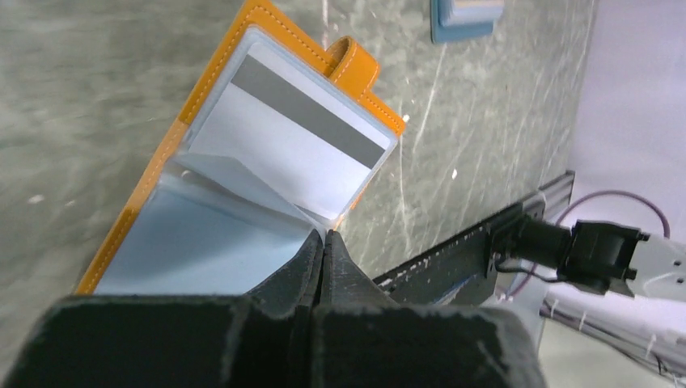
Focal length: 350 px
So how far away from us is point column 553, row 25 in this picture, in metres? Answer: 0.452 m
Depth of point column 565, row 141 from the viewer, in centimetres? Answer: 60.9 cm
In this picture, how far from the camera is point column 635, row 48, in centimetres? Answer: 58.8 cm
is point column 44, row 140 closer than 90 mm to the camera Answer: No
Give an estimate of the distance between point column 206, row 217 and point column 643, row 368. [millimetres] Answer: 872 mm
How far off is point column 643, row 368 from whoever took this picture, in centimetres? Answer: 65.8 cm
